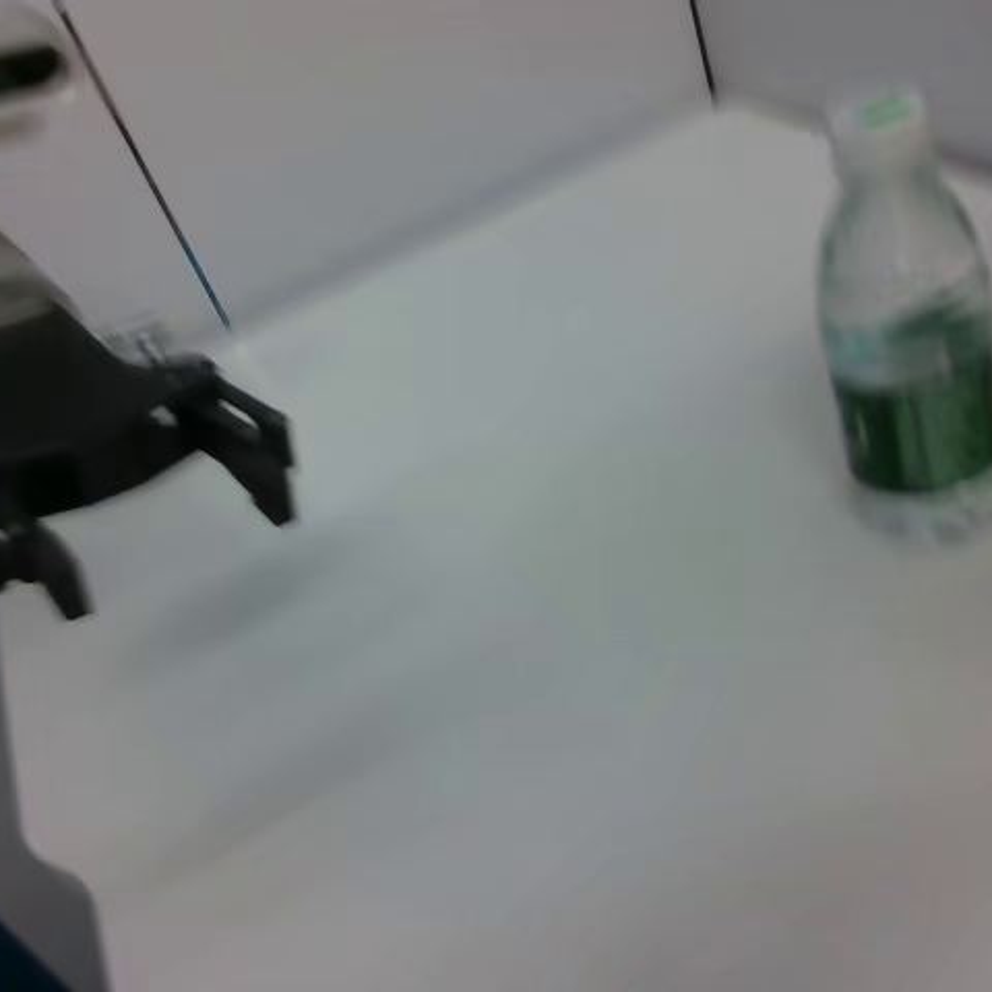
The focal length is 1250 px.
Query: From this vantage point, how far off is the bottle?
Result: 16.9 inches
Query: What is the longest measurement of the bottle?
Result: 6.8 inches
